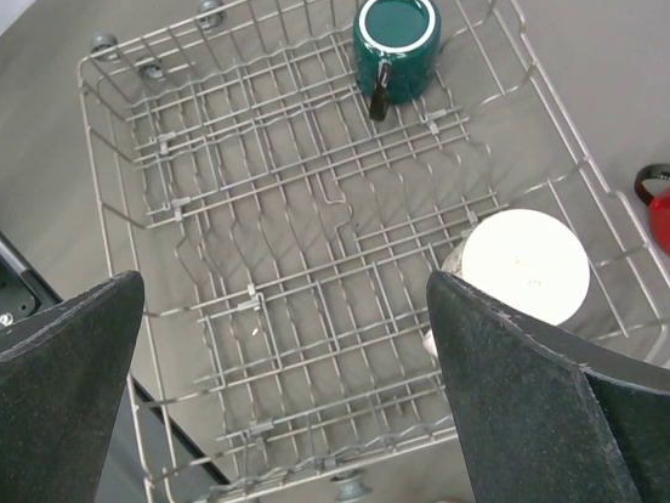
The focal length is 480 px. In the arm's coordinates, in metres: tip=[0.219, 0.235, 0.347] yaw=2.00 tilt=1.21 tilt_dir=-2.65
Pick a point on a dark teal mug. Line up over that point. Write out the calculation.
Dark teal mug: pixel (397, 26)
Where the gripper would land: (339, 347)
Offset right in the image ~ 0.067 m
Offset up in the image ~ 0.284 m
Image right, in the arm's axes = (cos(yaw), sin(yaw)) = (cos(2.00), sin(2.00)) = (-0.416, 0.909)
Image up, in the arm's axes = (-sin(yaw), cos(yaw)) = (-0.909, -0.416)
Move = offset right * image right + offset up * image up = 0.067 * (-0.416, 0.909) + 0.284 * (-0.909, -0.416) = (-0.286, -0.057) m
Goal = tip + move = (0.219, 0.235) + (-0.286, -0.057) = (-0.067, 0.178) m
Length of the move = sqrt((-0.286)**2 + (-0.057)**2) = 0.292 m
Lined up already (within 0.02 m)? 0.292 >= 0.02, so no
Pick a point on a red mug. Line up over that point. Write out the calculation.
Red mug: pixel (666, 205)
Where the gripper would land: (339, 347)
Offset right in the image ~ 0.291 m
Offset up in the image ~ 0.113 m
Image right, in the arm's axes = (cos(yaw), sin(yaw)) = (cos(2.00), sin(2.00)) = (-0.416, 0.909)
Image up, in the arm's axes = (-sin(yaw), cos(yaw)) = (-0.909, -0.416)
Move = offset right * image right + offset up * image up = 0.291 * (-0.416, 0.909) + 0.113 * (-0.909, -0.416) = (-0.224, 0.218) m
Goal = tip + move = (0.219, 0.235) + (-0.224, 0.218) = (-0.005, 0.453) m
Length of the move = sqrt((-0.224)**2 + 0.218**2) = 0.313 m
Lined up already (within 0.02 m)? 0.313 >= 0.02, so no
